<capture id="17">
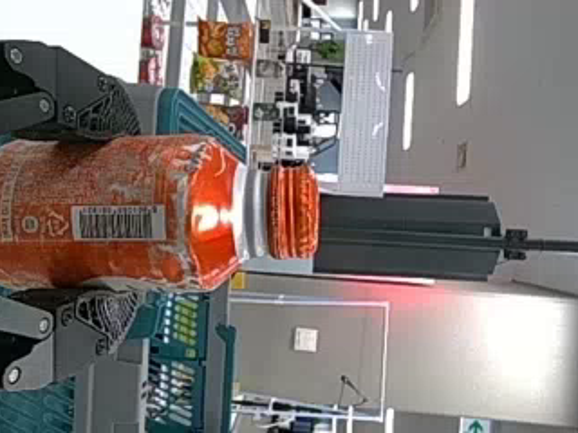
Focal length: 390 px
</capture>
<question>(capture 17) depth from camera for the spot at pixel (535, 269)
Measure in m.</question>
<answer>2.63</answer>
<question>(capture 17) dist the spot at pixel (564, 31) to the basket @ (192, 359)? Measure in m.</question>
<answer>3.13</answer>
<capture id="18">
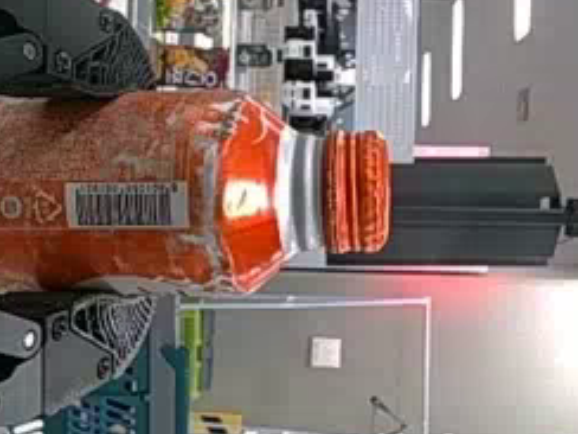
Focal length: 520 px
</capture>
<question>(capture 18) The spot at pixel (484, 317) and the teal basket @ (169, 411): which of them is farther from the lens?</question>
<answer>spot at pixel (484, 317)</answer>
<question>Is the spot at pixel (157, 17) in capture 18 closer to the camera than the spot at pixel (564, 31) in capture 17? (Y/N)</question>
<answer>Y.</answer>
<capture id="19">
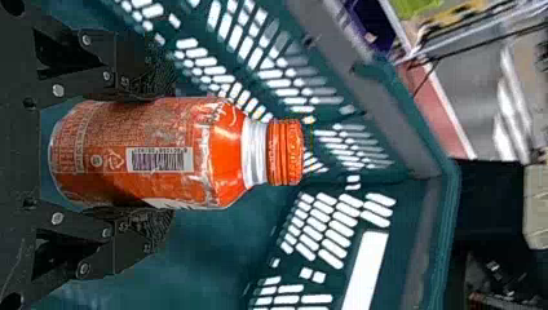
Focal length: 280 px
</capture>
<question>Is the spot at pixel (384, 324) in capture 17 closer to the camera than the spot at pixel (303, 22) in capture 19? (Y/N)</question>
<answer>N.</answer>
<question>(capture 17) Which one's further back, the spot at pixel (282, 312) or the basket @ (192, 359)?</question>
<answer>spot at pixel (282, 312)</answer>
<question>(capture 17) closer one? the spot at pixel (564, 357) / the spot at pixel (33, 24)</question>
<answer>spot at pixel (33, 24)</answer>
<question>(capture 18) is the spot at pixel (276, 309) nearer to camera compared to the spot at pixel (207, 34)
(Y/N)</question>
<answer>N.</answer>
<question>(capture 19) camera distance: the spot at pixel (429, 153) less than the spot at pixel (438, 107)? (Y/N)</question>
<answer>Y.</answer>
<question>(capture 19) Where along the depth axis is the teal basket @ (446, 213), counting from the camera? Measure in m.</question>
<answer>0.28</answer>
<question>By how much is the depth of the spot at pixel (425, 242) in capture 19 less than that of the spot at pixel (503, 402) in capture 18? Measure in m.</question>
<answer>1.91</answer>
